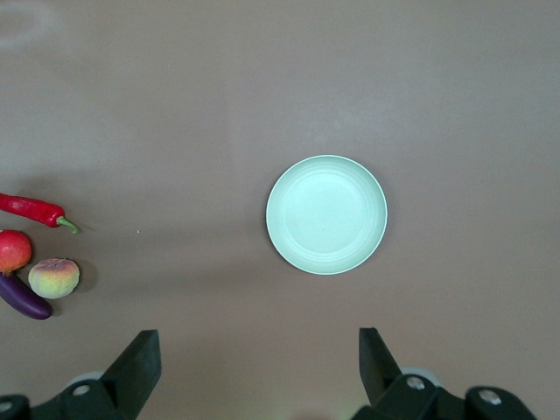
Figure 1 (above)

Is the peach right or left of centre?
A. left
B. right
A. left
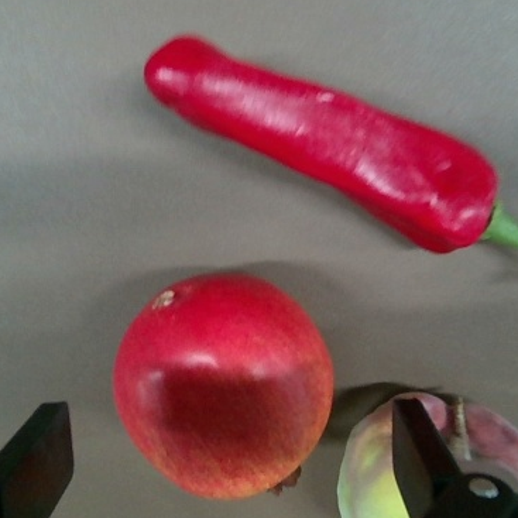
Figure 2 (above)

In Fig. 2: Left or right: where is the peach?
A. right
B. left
A. right
